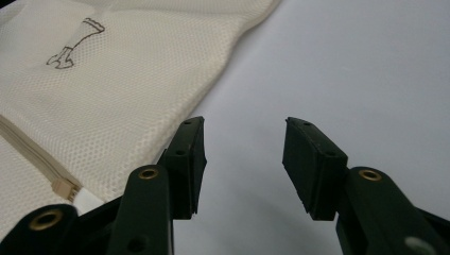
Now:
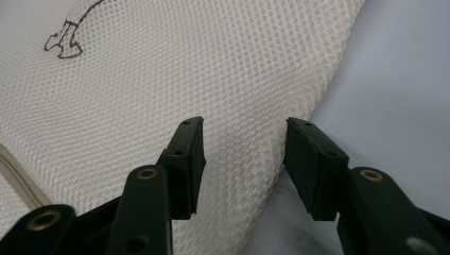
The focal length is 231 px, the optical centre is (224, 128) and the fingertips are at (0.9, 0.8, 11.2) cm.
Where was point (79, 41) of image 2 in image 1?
[72, 58]
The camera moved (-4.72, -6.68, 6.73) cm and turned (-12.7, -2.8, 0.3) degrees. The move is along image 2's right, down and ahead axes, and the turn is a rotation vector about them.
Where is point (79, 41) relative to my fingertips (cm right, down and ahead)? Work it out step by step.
Match in image 1: (72, 58)
Lens distortion: small
Corrected for the turn = (72, 58) rotated by (12.7, 2.8, -0.3) degrees = (73, 1)
Parallax in y = 1 - 41 = -40 px
Pixels from centre = 1 - 128 = -127 px
Depth = (focal length * move down - pixels from centre * move ahead) / parallax = (231 * (-6.68) - (-127) * 6.73) / (-40) = (-1543.08 - (-854.71)) / (-40) = -688.37 / (-40) = 17.2 cm
Right of the camera = (x - centre x) * depth / focal length = (79 - 224) * 17.2 / 231 = -10.8 cm
Down from the camera = (y - centre y) * depth / focal length = (41 - 128) * 17.2 / 231 = -6.5 cm
Offset = (right, down, depth) - fingertips = (-10.8, -6.5, 17.2) - (0.9, 0.8, 11.2) = (-11.7, -7.3, 6.0) cm
If I closed now, would that point be between the fingertips? no
